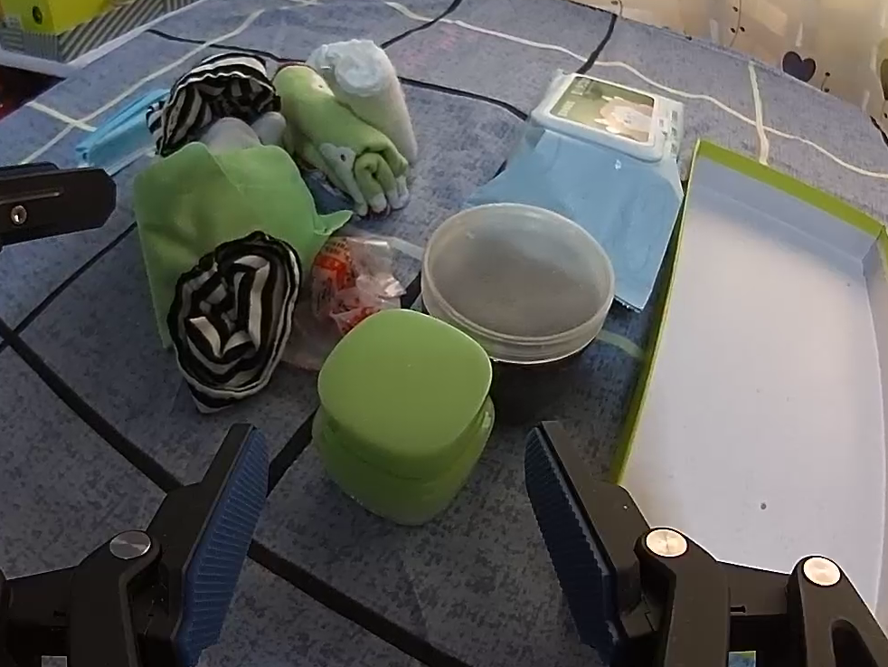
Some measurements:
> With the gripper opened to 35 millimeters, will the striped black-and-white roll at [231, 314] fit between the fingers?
No
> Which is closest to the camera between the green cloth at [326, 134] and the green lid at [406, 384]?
Comparing how far the green cloth at [326, 134] and the green lid at [406, 384] are from the camera, the nearer is the green lid.
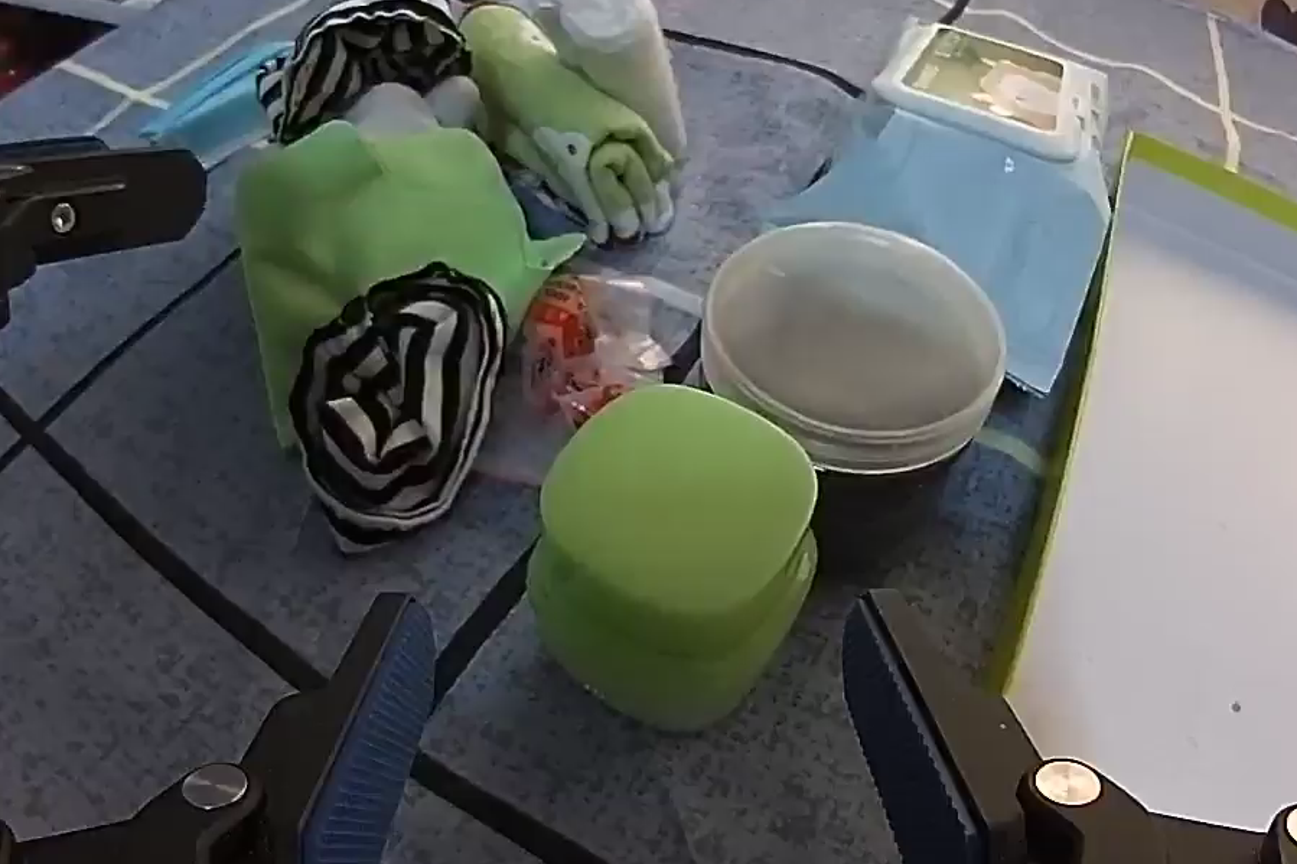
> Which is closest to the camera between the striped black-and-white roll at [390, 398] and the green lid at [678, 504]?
Comparing how far the striped black-and-white roll at [390, 398] and the green lid at [678, 504] are from the camera, the nearer is the green lid.
